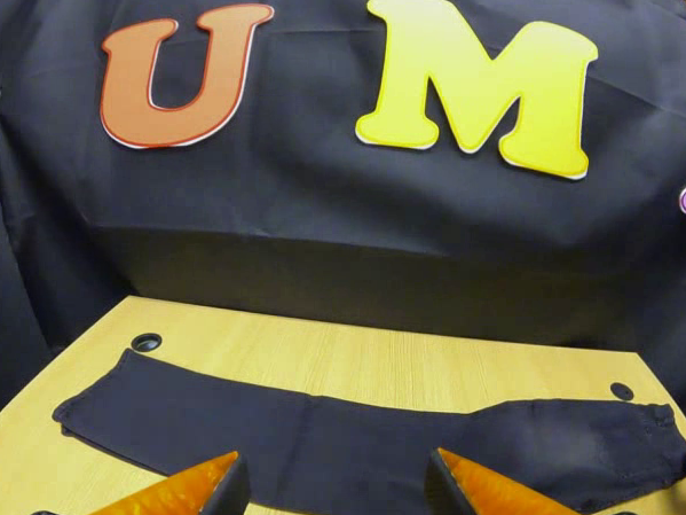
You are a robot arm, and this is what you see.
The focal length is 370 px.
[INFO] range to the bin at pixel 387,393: no bin visible
[INFO] point 134,70 depth (from camera): 480 mm
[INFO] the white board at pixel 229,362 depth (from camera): not found
[INFO] can see the jeans: yes
